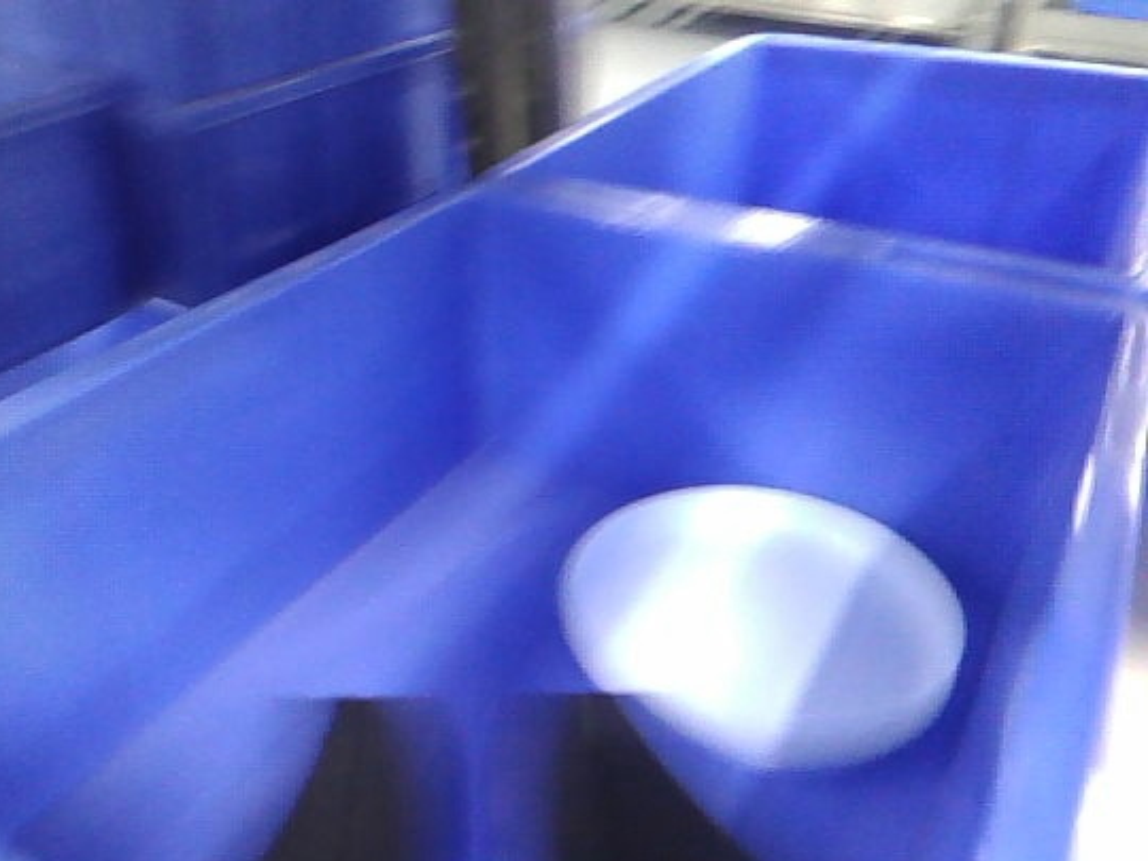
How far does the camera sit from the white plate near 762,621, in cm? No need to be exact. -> 50 centimeters or so.
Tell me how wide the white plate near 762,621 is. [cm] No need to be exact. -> I'd estimate 17 centimeters.
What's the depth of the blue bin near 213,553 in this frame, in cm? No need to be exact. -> About 47 centimeters from the camera.
